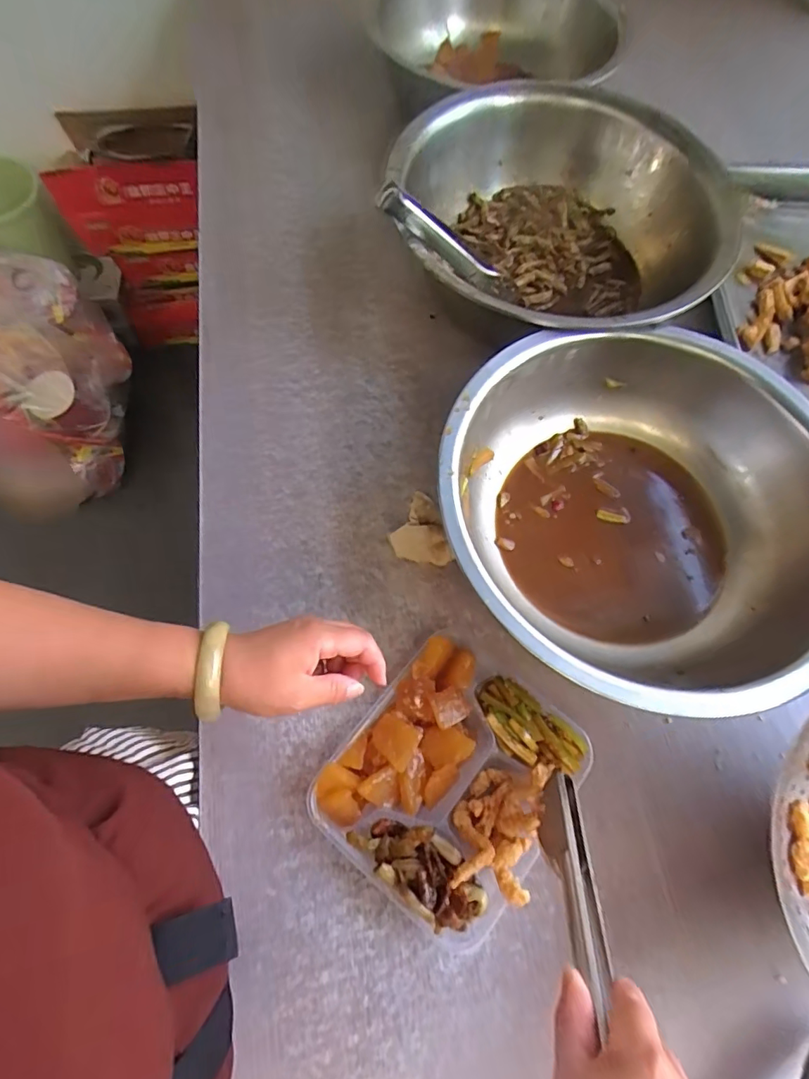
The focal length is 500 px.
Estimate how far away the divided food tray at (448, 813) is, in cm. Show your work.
Endpoints: (533, 695), (375, 885)
True size ≈ 21.9 cm
Size in the image = √((533 - 375)² + (885 - 695)²) = 247 px
Depth = focal length × true size / size in the image = 500 × 21.9 / 247 = 44.3 cm
